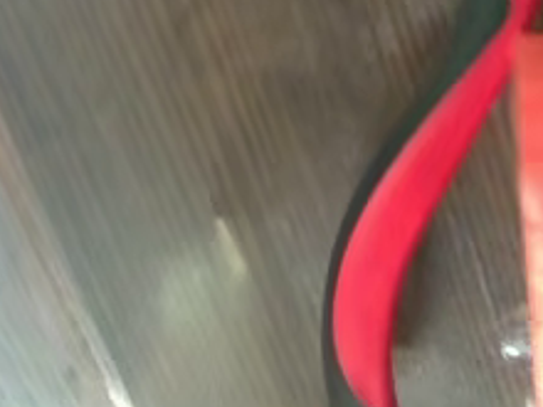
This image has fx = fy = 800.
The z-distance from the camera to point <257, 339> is 5.9 in.
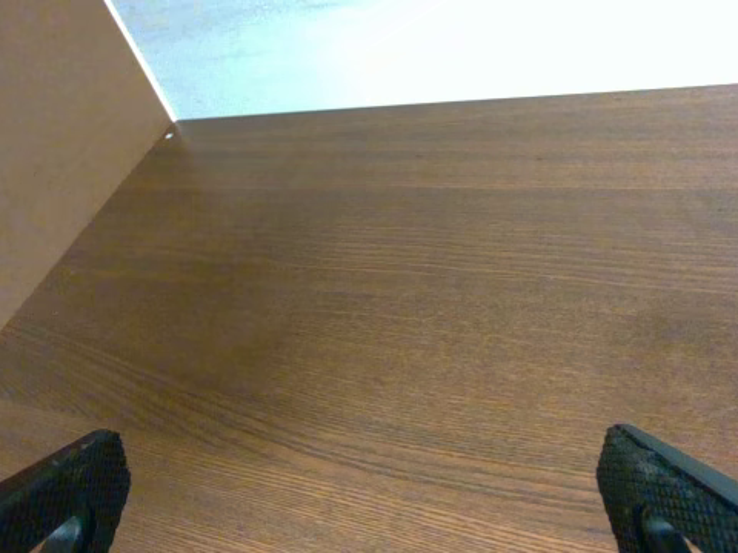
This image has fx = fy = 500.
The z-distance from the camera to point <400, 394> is 13.5 in.
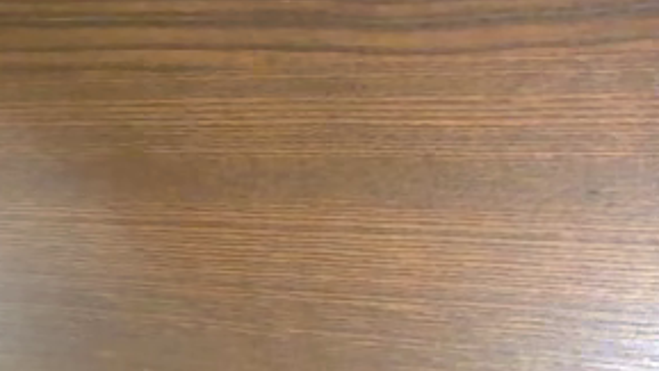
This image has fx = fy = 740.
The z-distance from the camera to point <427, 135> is 11.9 in.
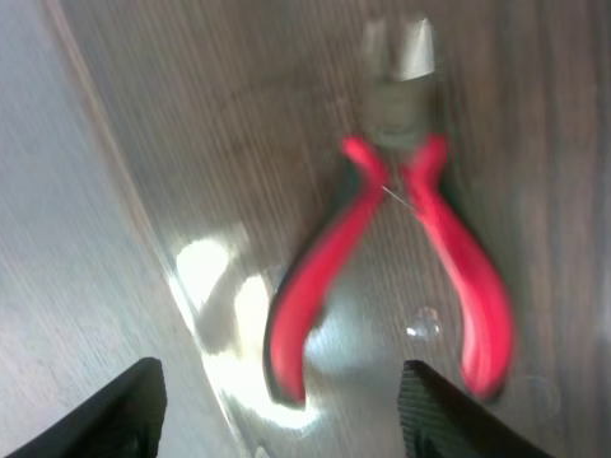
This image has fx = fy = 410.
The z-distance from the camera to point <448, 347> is 5.5 in.
